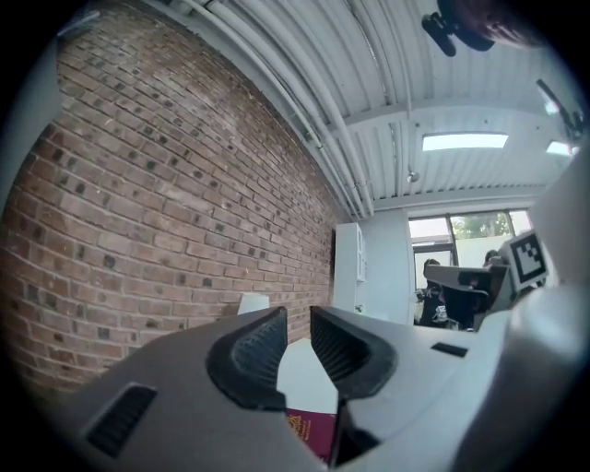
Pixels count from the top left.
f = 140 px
- the spot at pixel (263, 304) depth: 52.5 cm
- depth difference (the spot at pixel (322, 241) farther than the spot at pixel (294, 341)): 53.7 cm
- the spot at pixel (173, 239) camera depth: 40.1 cm
- the spot at pixel (182, 241) or the spot at pixel (317, 328) farther away: The spot at pixel (182, 241)
- Euclidean distance the spot at pixel (322, 241) to the spot at pixel (173, 239): 125.3 cm
- the spot at pixel (168, 218) depth from viewpoint: 38.7 cm
